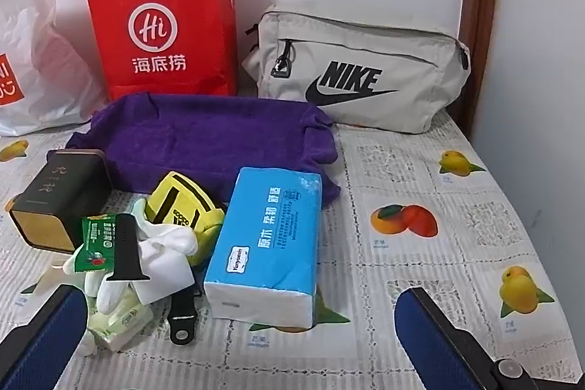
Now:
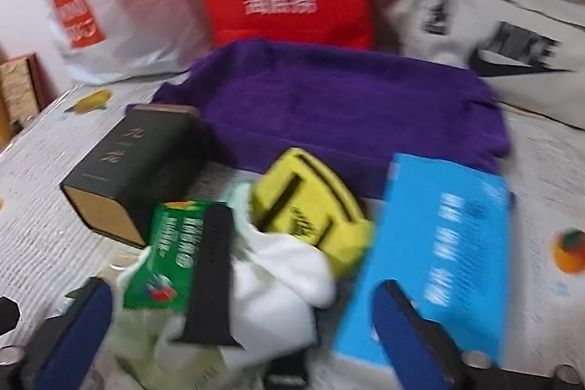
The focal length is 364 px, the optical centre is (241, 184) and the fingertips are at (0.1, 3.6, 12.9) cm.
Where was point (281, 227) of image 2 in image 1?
[166, 222]
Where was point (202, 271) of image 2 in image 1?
[119, 247]
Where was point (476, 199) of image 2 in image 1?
[292, 188]
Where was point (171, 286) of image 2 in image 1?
[102, 256]
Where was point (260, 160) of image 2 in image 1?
[148, 184]
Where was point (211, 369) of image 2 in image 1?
[133, 309]
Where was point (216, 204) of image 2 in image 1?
[121, 214]
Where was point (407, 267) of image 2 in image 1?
[244, 231]
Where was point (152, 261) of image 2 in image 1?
[88, 246]
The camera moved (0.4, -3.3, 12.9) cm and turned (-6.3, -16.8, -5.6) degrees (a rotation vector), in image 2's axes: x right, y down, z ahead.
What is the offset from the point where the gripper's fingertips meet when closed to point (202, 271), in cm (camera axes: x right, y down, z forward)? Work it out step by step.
Match in image 1: (119, 247)
Lens distortion: small
Corrected for the turn = (119, 247) rotated by (6.3, 16.8, 5.6) degrees = (227, 198)
Parallax in y = 198 − 271 = -73 px
Pixels from centre = 198 − 184 = 14 px
Depth = (focal length × move down − pixels from centre × move ahead) / parallax = (364 × (-3.3) − 14 × 12.9) / (-73) = (-1201.2 − 180.6) / (-73) = -1381.8 / (-73) = 18.9 cm
Right of the camera = (x − centre x) × depth / focal length = (202 − 241) × 18.9 / 364 = -2.0 cm
Down from the camera = (y − centre y) × depth / focal length = (271 − 184) × 18.9 / 364 = 4.5 cm
From the fingertips = (right, down, depth) − fingertips = (-2.0, 4.5, 18.9) − (0.1, 3.6, 12.9) = (-2.1, 0.9, 6.0) cm
Between the fingers? no
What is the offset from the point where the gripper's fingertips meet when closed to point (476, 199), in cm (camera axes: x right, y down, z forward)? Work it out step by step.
Match in image 1: (292, 188)
Lens distortion: too large to triangulate
Depth ≈ 19.3 cm
Right of the camera ≈ 14.7 cm
Down from the camera ≈ 0.9 cm
From the fingertips = (right, down, depth) − fingertips = (14.7, 0.9, 19.3) − (0.1, 3.6, 12.9) = (14.6, -2.7, 6.4) cm
Between the fingers? no
